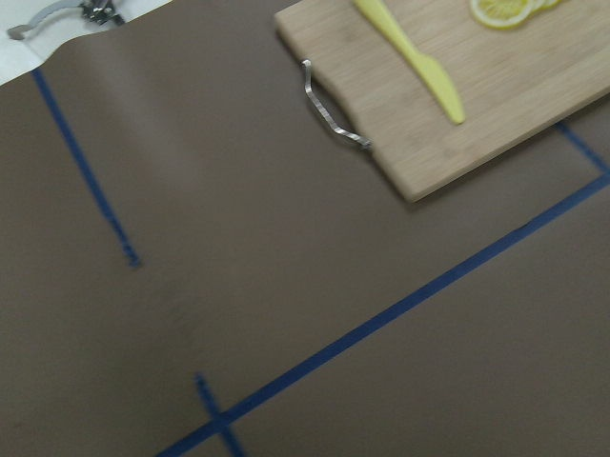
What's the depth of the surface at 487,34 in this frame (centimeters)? Depth: 42.0 centimeters.
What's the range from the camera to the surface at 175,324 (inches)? I'd say 14.5 inches.
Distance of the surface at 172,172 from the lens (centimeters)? Its depth is about 41.2 centimeters.
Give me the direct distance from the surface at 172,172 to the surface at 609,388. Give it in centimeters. The distance is about 40.1 centimeters.
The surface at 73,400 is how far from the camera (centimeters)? It's roughly 35.5 centimeters from the lens.
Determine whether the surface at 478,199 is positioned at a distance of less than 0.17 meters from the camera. no
